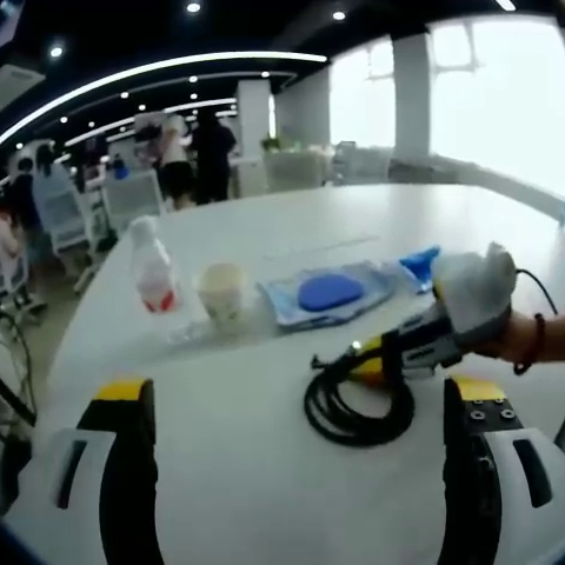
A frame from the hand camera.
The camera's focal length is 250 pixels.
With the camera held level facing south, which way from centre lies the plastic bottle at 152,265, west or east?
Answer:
East.
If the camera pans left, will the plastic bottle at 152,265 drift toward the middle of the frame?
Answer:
Yes.
